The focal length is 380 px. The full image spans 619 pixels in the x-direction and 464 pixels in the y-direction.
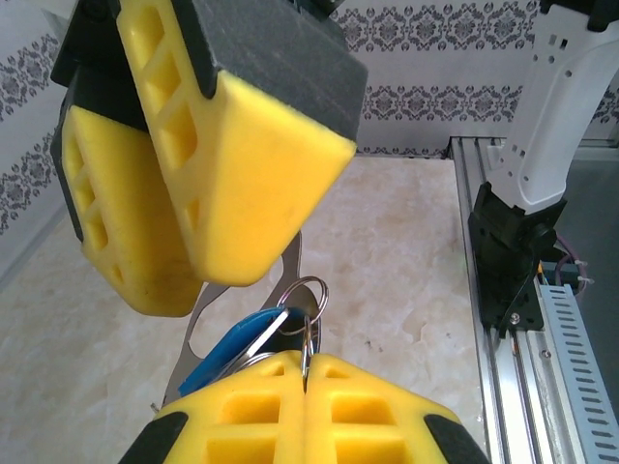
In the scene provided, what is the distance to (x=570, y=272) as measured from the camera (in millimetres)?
510

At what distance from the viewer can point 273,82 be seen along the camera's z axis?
2.67 inches

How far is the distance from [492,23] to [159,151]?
2.237 feet

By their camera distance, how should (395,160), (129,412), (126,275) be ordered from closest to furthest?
1. (126,275)
2. (129,412)
3. (395,160)

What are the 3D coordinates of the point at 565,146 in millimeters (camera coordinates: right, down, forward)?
(245, -83, 351)

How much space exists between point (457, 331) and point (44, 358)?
0.547m

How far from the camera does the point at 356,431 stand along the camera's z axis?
6.0 centimetres

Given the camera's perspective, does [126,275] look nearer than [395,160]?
Yes

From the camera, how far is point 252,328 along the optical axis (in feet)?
0.368

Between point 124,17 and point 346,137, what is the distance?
54 mm

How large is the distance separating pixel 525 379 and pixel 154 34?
494mm

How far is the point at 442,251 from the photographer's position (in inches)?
22.10

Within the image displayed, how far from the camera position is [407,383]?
0.440 meters

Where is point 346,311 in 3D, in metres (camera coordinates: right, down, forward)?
(0.059, 0.103, 0.511)

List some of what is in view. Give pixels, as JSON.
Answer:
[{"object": "wire ring", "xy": [308, 295]}]

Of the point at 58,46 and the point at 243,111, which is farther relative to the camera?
the point at 58,46

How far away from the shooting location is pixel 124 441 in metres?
0.428

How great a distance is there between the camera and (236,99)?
62 mm
